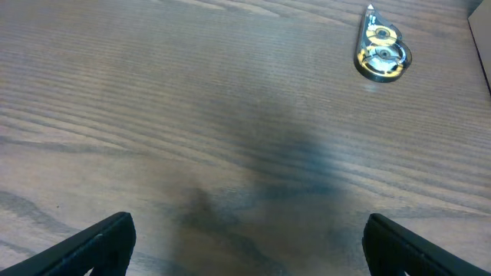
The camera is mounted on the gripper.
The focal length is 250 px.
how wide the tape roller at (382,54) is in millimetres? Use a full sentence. The real-world width of the tape roller at (382,54) is close to 57 mm.
